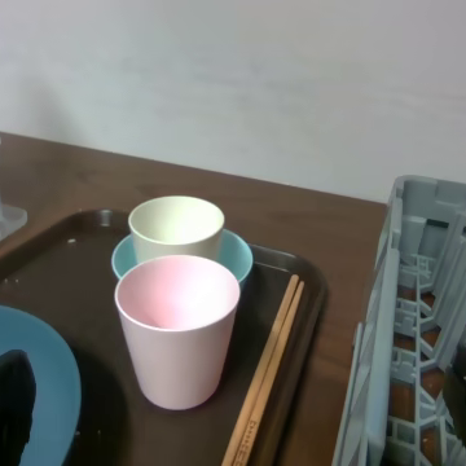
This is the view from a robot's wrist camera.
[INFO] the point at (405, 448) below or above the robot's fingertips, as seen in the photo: below
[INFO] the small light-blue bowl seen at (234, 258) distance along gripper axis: 259 mm
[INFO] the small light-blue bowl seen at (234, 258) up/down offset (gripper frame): 106 mm down
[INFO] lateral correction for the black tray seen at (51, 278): left
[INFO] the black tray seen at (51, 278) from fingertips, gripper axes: 176 mm left, then 137 mm down, then 273 mm forward
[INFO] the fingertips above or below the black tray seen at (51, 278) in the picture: below
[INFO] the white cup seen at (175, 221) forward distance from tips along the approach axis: 257 mm
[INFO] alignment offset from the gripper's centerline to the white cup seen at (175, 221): 51 mm left, then 70 mm down
